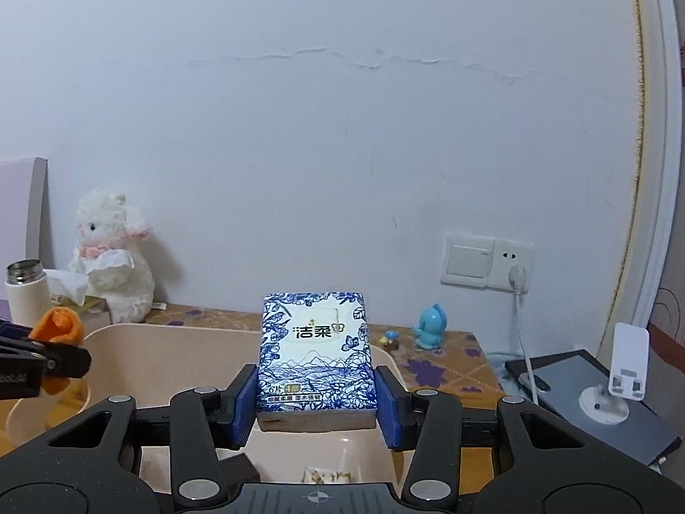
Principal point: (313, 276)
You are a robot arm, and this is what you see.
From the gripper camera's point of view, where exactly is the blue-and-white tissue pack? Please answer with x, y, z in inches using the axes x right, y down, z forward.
(0.0, 1.1, 5.5)
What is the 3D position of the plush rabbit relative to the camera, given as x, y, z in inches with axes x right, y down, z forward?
(-13.3, -3.7, 22.8)
